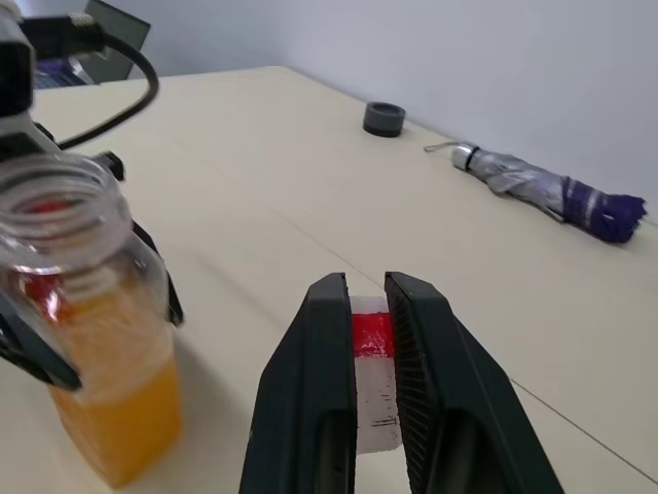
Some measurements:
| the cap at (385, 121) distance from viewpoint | 63 cm |
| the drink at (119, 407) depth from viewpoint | 17 cm |
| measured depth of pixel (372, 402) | 8 cm |
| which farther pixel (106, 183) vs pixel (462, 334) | Pixel (106, 183) |
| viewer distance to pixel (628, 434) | 27 cm |
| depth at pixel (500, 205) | 51 cm |
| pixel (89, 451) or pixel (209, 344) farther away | Pixel (209, 344) |
